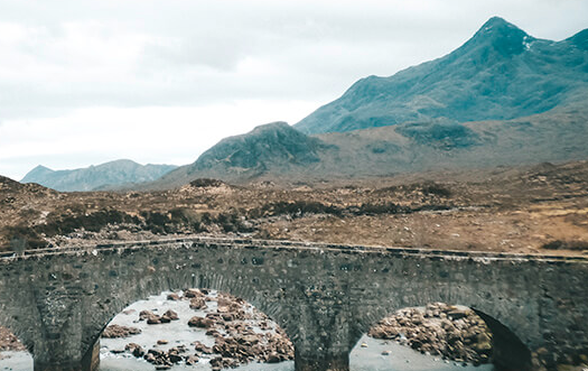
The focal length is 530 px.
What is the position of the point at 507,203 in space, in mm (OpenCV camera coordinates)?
(24794, 2014, 69091)

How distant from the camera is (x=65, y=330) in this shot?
2545cm

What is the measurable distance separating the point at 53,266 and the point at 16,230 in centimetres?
2263

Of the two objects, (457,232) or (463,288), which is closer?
(463,288)

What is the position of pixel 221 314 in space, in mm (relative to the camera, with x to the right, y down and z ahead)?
(-5893, 10116, 41887)

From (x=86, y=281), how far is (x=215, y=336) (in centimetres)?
1322

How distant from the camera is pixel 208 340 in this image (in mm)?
35896

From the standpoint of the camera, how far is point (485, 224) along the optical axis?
50056 mm

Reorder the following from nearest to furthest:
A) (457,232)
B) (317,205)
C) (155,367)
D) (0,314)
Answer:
(0,314), (155,367), (457,232), (317,205)

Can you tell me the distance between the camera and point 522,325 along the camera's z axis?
2796 centimetres

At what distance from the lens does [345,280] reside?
27.5 m

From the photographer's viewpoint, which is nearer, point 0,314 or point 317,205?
point 0,314

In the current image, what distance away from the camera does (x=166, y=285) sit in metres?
26.5

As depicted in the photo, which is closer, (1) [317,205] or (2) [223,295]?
(2) [223,295]

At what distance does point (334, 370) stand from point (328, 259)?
5.60 m

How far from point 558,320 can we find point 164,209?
136 ft

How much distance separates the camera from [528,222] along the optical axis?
160 feet

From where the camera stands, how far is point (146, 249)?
26498 mm

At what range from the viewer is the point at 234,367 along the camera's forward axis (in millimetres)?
30812

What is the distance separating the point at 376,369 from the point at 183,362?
1098cm

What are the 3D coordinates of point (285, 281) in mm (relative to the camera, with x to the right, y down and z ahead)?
(-610, 4843, 27360)

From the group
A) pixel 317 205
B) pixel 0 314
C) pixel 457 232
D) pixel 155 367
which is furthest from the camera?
pixel 317 205

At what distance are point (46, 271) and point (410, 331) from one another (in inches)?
968
